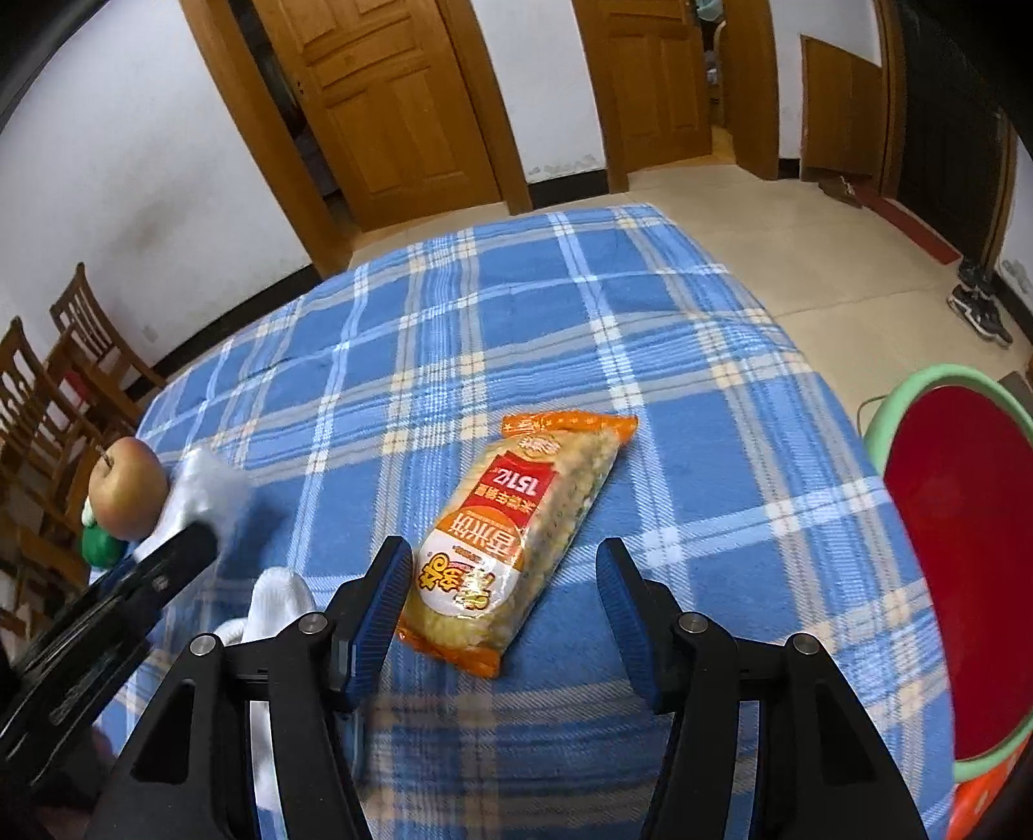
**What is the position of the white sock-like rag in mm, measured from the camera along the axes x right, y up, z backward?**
(-60, -41, -89)

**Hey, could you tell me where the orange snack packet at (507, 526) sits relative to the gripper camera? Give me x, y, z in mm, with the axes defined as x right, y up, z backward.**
(0, -25, -119)

